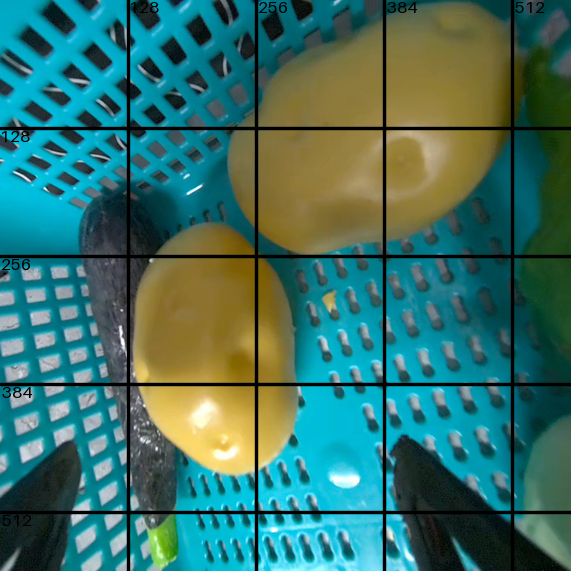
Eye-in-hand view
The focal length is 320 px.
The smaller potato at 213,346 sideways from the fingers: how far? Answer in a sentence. Seen from the wrist camera, the smaller potato at 213,346 is offset from the fingertips by 0.7 centimeters to the left.
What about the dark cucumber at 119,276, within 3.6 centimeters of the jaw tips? no
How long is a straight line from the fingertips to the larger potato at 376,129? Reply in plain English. Straight-line range from the fingertips to the larger potato at 376,129: 9.7 centimeters.
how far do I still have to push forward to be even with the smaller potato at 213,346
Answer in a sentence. The forward offset of the smaller potato at 213,346 from the gripper's fingertips along the gripper's axis is 2.5 centimeters.
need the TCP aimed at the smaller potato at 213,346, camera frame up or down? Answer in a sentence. Aiming the end effector at the smaller potato at 213,346 requires, in the camera image, a move up.
